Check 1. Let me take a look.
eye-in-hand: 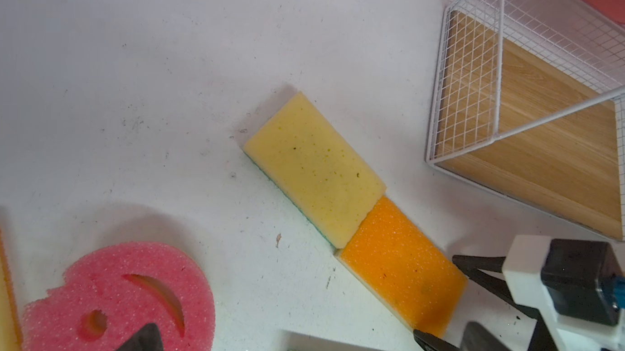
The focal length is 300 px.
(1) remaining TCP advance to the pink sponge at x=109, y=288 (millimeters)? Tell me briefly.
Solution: Estimated 70 millimetres.
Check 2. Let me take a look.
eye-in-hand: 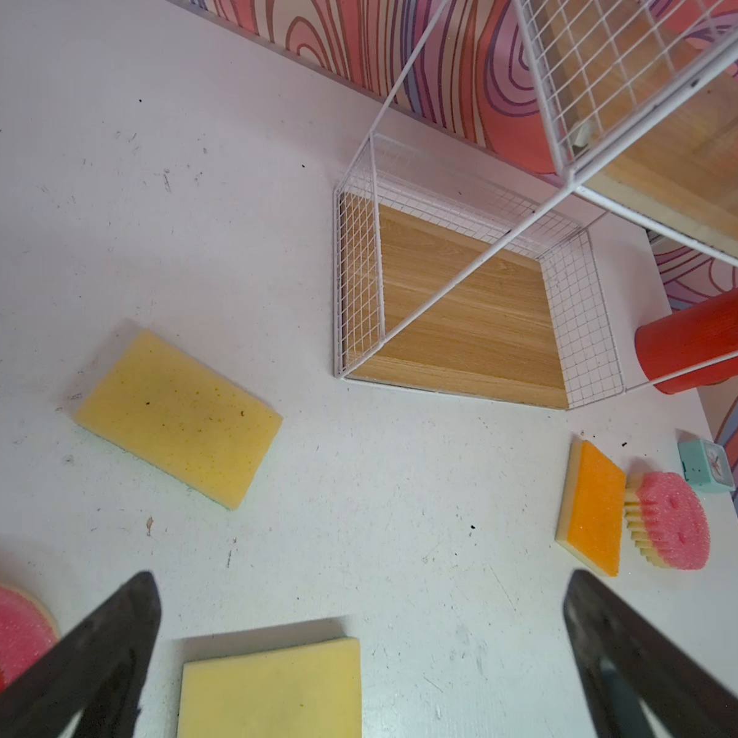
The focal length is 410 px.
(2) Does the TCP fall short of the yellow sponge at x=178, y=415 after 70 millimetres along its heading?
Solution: Yes
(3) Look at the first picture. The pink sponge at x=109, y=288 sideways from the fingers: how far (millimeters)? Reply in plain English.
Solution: 120 millimetres to the left to line up with the pink sponge at x=109, y=288.
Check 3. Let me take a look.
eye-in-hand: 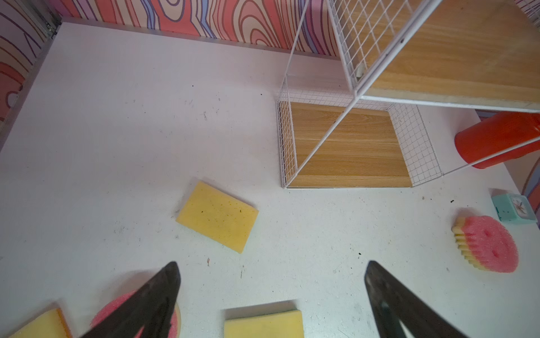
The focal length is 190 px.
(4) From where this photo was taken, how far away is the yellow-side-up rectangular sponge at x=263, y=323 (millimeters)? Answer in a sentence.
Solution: It's 268 millimetres away.
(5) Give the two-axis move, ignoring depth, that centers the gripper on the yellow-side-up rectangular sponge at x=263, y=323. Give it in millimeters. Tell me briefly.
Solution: Roughly 11 millimetres to the left and 219 millimetres down.
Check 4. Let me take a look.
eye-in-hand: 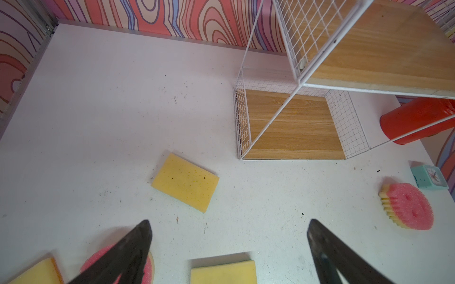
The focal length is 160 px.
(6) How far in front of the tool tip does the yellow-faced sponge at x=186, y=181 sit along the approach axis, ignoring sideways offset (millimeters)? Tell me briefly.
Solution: 182 millimetres from the fingertips.
